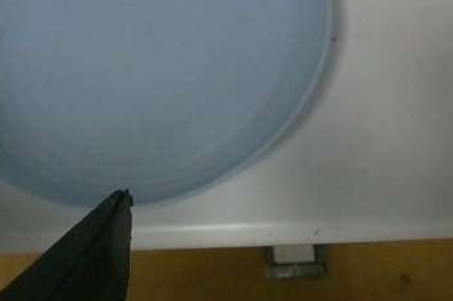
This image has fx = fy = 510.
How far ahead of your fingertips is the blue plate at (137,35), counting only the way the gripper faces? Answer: Looks like 22.0 centimeters.
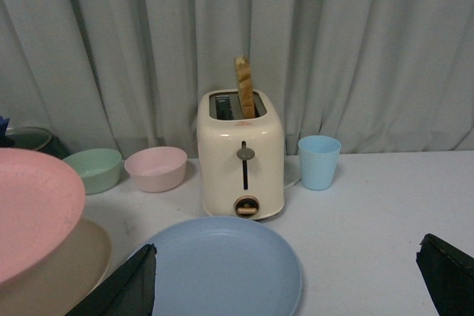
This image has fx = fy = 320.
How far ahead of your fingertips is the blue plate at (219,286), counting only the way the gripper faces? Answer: Looks like 20.3 centimeters.
